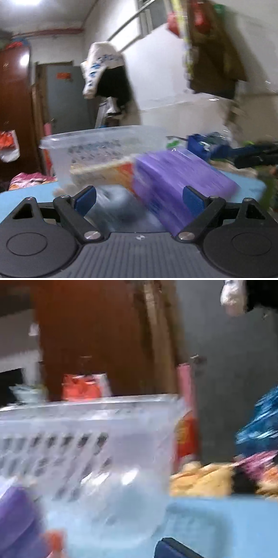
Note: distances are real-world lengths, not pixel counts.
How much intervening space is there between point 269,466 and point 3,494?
1150 mm

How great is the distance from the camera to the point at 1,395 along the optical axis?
9.814 feet

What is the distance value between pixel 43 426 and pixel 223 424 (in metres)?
2.421

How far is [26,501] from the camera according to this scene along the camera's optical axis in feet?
0.801

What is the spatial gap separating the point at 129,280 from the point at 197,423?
1153 mm

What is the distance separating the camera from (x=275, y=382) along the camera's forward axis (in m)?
2.575

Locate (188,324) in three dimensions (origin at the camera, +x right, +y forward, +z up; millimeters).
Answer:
(395, 2640, 702)

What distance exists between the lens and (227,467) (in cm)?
132.1

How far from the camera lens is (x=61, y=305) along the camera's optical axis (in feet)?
8.382

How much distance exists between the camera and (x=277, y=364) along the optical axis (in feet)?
8.384

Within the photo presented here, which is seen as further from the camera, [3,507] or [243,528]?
[243,528]

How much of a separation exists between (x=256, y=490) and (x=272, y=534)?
82.1 cm

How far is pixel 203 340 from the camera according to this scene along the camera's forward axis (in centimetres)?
263.8

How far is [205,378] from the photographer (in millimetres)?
2672

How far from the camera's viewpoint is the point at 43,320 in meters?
2.606

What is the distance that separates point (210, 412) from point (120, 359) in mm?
773

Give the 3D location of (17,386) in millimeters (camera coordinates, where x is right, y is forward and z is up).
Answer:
(-1009, 2921, 288)

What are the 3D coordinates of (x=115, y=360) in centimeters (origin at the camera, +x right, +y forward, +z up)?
(-15.7, 252.3, 40.6)

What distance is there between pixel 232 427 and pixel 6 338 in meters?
2.151
